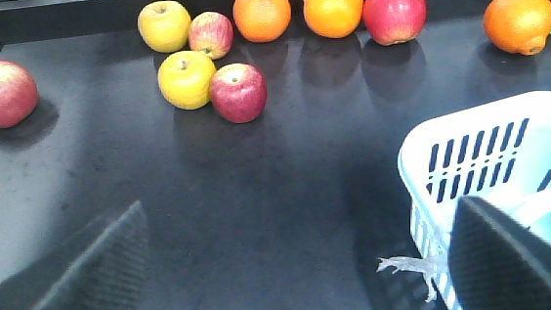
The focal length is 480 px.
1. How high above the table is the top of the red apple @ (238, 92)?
2.6 inches
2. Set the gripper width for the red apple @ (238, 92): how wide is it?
2.9 inches
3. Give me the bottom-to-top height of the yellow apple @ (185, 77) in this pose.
2.6 inches
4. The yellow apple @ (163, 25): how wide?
3.0 inches
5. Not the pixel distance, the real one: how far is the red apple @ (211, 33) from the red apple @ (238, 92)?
5.5 inches
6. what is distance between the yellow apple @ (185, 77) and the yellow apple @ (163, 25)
5.0 inches
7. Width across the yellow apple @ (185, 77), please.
2.9 inches
